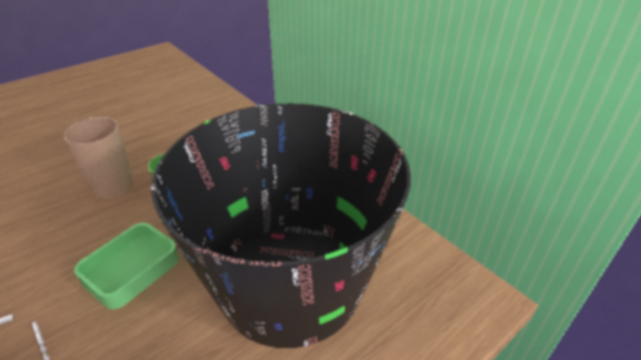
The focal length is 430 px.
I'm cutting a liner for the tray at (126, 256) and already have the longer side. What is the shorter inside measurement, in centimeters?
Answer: About 6.7 cm
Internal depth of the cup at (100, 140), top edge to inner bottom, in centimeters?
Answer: About 9.8 cm
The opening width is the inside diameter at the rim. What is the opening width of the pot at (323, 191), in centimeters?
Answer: About 22.9 cm
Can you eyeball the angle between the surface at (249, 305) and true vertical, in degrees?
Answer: About 11°
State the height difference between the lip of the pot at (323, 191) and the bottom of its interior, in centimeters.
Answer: About 16.7 cm
